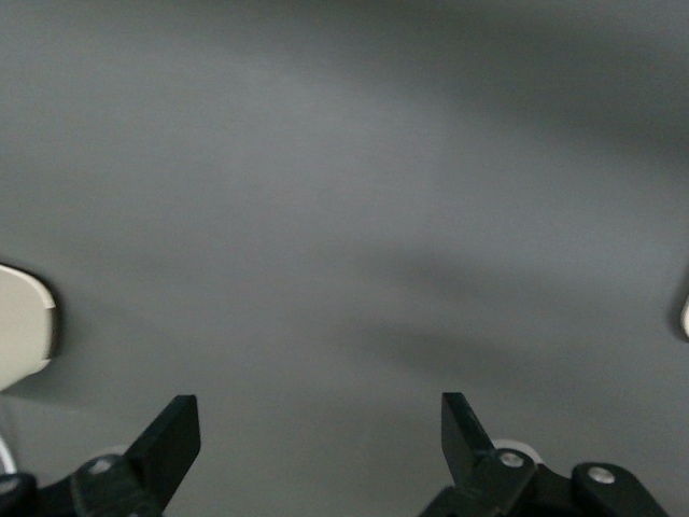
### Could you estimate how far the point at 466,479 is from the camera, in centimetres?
Roughly 10.6 centimetres.

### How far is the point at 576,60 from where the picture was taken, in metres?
Roughly 0.409 metres.

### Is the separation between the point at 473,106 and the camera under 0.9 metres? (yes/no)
Yes.

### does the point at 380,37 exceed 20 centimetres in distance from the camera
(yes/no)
Yes.

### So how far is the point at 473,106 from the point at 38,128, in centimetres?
Roughly 47.8 centimetres.

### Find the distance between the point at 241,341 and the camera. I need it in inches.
Roughly 19.8 inches.

